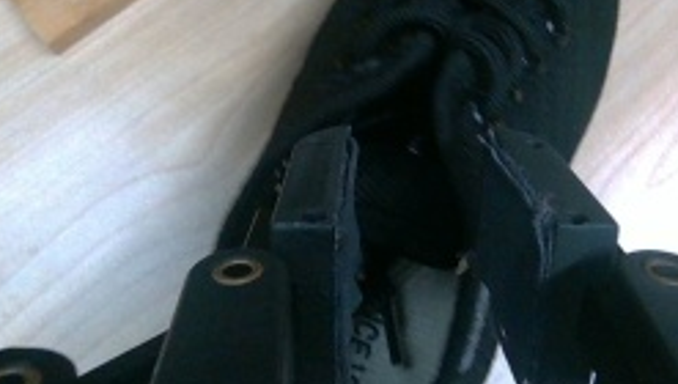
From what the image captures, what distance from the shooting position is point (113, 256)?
0.715ft

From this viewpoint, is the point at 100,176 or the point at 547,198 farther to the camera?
the point at 100,176

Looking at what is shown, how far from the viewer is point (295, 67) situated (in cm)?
23.2

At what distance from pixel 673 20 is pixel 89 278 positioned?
0.246m

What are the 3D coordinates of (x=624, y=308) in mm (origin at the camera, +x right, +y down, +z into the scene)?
(33, 14, 69)

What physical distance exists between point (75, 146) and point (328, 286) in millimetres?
179

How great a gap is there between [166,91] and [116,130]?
2.3 centimetres

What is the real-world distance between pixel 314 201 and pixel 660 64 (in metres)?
0.201

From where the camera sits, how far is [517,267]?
0.087m

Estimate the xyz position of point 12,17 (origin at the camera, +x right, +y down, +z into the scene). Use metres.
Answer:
(-0.130, -0.070, 0.238)

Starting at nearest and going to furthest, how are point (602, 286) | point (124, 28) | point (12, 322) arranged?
point (602, 286), point (12, 322), point (124, 28)

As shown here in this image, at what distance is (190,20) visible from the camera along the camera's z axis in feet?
0.776

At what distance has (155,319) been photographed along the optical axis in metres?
0.213

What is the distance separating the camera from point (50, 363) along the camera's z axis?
0.213 feet

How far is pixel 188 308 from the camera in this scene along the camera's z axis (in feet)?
0.225

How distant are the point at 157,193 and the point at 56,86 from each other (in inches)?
2.37

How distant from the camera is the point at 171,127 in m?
0.227

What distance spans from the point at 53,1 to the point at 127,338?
0.131m

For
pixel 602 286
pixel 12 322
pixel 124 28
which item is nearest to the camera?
pixel 602 286

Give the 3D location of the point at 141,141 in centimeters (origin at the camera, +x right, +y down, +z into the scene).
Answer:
(-7.4, -1.9, 22.7)

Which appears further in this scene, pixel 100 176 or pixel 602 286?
pixel 100 176

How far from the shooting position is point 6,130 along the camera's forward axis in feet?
0.750
